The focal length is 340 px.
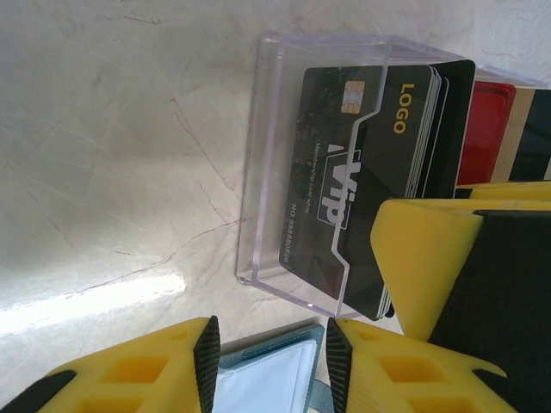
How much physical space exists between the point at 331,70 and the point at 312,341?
0.141 m

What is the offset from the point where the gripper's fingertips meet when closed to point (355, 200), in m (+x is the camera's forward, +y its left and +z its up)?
(0.026, -0.029, 0.038)

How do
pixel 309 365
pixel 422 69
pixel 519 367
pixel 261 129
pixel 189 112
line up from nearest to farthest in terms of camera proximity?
pixel 519 367
pixel 422 69
pixel 189 112
pixel 261 129
pixel 309 365

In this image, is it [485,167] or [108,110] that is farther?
[485,167]

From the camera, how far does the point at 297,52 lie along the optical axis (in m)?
0.140

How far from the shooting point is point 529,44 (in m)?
0.280

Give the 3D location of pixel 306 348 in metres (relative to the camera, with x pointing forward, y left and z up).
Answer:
(0.188, -0.020, -0.078)

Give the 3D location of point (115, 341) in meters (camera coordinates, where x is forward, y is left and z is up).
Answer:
(0.126, 0.058, -0.050)

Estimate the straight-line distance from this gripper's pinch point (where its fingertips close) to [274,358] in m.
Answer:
0.090

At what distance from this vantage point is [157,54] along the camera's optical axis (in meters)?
0.108

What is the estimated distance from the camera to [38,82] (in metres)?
0.091

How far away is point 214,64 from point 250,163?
0.041m

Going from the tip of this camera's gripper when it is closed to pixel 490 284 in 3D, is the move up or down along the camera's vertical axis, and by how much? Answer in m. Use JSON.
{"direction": "up", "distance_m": 0.020}

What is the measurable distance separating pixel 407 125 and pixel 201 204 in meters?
0.079

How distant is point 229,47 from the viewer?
0.122m

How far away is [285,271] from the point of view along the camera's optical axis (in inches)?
6.80

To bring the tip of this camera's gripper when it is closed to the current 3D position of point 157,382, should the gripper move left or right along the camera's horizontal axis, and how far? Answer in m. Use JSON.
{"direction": "left", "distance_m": 0.021}

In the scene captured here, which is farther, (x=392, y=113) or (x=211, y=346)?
(x=392, y=113)

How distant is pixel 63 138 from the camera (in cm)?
9.9

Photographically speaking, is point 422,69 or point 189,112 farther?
point 189,112

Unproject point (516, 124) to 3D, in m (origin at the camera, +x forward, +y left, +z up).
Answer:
(0.137, -0.101, 0.034)

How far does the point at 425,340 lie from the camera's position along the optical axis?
0.074 meters

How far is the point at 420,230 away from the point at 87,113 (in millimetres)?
99

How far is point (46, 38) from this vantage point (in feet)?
0.295

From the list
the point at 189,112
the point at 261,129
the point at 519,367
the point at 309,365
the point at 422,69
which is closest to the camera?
the point at 519,367

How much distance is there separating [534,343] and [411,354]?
22 millimetres
